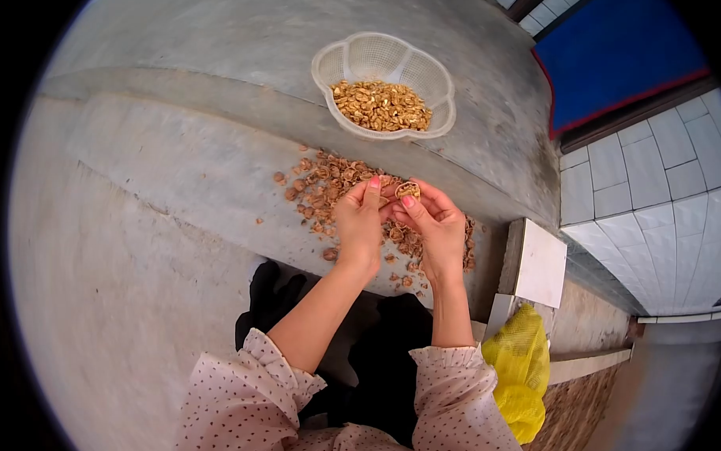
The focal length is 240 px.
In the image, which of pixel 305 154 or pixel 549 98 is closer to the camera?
pixel 305 154

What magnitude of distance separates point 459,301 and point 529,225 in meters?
0.439

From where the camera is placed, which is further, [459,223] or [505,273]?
[505,273]

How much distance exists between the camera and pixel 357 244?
10.34 inches

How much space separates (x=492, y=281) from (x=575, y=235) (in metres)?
0.329

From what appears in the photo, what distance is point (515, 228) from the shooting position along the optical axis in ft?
1.911

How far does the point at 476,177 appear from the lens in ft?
1.601

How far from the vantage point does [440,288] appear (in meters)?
0.281

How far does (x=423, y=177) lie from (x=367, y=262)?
370 mm

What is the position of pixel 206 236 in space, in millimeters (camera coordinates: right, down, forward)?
(-480, 31, 642)

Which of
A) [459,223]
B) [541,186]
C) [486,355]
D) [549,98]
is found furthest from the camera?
[549,98]

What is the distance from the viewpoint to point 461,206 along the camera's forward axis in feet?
2.174

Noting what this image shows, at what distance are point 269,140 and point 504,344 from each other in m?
0.786

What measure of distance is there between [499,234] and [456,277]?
544 millimetres

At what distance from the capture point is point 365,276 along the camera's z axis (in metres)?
0.268

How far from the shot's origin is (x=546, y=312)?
534mm

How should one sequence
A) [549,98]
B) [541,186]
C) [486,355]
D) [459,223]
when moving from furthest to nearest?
[549,98]
[541,186]
[486,355]
[459,223]

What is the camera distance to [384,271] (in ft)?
2.036

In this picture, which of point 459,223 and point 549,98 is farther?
point 549,98

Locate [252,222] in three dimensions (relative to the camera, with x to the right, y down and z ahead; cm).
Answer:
(-26.5, -0.8, 55.5)

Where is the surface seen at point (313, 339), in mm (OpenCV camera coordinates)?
(-51, 120, 233)

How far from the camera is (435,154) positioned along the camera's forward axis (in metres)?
0.468

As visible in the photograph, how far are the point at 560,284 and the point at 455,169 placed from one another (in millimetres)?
533
